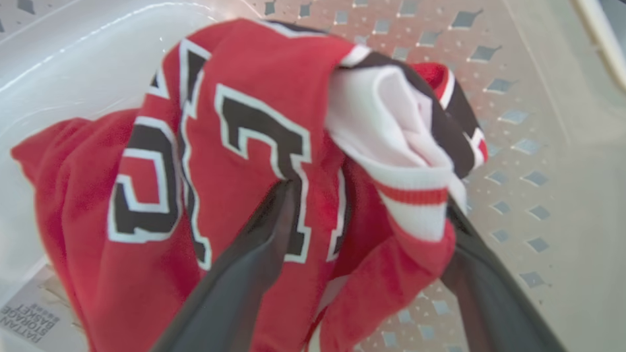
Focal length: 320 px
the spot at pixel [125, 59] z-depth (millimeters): 153
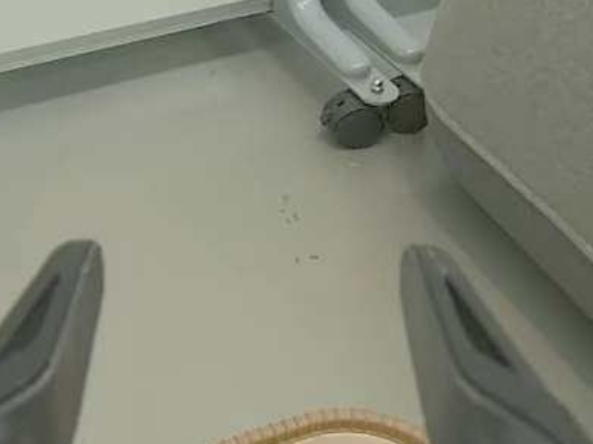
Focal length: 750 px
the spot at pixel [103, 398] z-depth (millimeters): 544
